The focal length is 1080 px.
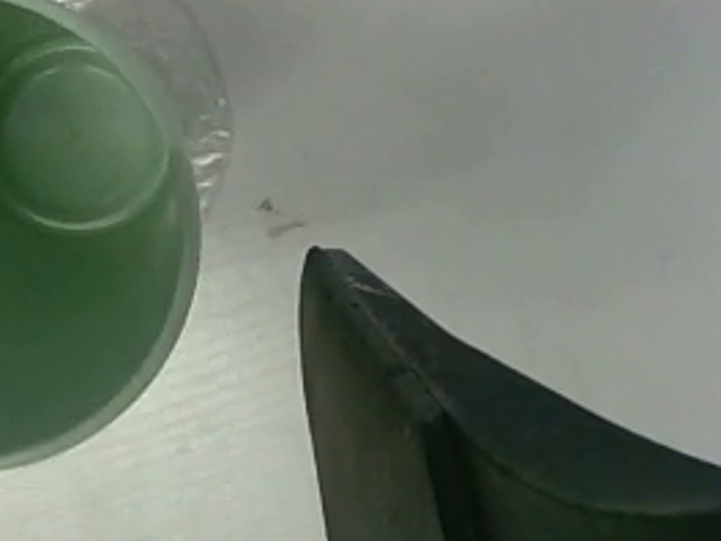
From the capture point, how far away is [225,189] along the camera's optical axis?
309mm

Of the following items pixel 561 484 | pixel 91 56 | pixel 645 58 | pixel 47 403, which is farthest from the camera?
pixel 645 58

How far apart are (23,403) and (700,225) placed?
204mm

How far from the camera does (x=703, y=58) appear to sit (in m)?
0.311

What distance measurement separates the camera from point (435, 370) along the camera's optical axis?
0.102 metres

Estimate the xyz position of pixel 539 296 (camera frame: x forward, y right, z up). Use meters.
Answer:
(0.325, 0.050, -0.006)

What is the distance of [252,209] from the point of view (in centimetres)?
31.1

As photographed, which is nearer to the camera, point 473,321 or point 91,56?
point 91,56

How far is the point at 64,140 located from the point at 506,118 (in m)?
0.125

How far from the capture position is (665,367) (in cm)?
33.4

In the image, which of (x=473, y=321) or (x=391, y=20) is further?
(x=473, y=321)

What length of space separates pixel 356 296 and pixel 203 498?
0.739 feet

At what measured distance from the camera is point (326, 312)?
128 mm

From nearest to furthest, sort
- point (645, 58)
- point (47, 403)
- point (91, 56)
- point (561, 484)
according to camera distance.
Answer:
point (561, 484) < point (47, 403) < point (91, 56) < point (645, 58)

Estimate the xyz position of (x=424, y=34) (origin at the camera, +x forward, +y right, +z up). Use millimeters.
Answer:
(302, 18, 66)

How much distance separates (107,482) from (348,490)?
0.754ft

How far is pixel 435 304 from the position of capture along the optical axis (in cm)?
32.3

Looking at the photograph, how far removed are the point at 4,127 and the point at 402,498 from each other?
23.1 cm

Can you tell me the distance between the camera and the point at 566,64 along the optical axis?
12.13 inches

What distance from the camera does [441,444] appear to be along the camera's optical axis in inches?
3.37

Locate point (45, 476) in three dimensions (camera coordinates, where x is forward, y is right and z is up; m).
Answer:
(0.327, -0.096, -0.063)

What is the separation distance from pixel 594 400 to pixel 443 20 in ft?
0.389

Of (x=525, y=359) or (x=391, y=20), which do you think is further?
(x=525, y=359)
